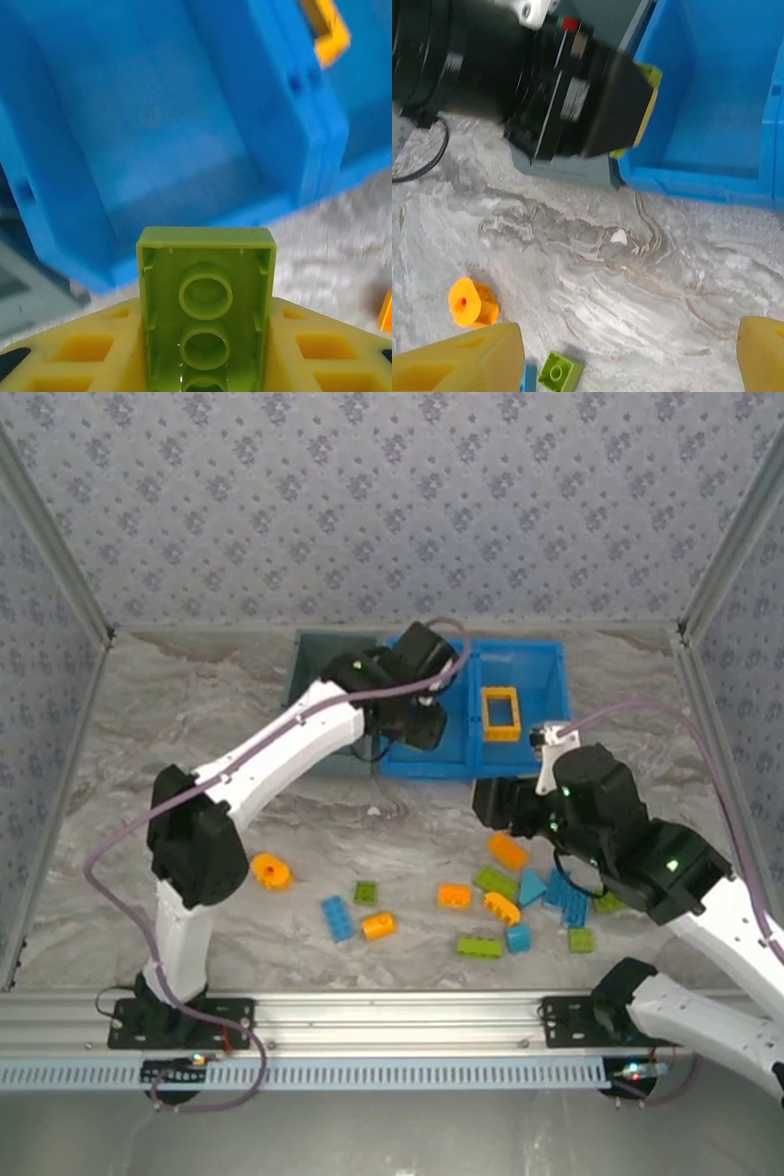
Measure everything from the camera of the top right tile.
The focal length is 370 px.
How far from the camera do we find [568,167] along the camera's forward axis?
0.435 m

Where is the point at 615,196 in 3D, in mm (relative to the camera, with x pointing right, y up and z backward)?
(34, 0, -446)

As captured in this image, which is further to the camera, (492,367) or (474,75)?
(474,75)

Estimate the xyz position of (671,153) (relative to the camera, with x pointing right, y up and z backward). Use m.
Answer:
(0.100, 0.050, -0.429)

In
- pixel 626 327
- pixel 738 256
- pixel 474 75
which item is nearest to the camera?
pixel 474 75

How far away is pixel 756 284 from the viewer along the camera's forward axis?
322 millimetres

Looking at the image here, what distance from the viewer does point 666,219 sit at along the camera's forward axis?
0.398 meters

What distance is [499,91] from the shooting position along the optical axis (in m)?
0.173

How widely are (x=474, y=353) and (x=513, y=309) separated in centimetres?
38.7

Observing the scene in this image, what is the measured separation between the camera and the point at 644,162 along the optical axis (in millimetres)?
404

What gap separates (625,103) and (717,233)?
21.8 centimetres

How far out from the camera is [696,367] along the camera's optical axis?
0.317 meters

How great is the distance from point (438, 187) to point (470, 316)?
0.275 meters

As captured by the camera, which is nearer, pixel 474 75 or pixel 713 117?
pixel 474 75

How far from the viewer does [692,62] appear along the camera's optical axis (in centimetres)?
46.7

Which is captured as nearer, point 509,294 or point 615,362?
point 615,362

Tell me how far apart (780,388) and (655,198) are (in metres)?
0.355

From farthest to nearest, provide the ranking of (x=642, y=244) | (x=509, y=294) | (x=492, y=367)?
(x=509, y=294) > (x=642, y=244) > (x=492, y=367)

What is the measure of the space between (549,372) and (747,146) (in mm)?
313

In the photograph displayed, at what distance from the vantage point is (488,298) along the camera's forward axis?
1.480 ft

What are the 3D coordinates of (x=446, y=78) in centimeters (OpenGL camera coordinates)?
(-5.8, 4.8, -15.7)

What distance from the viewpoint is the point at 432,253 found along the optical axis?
22.04 inches

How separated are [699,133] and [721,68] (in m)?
0.099
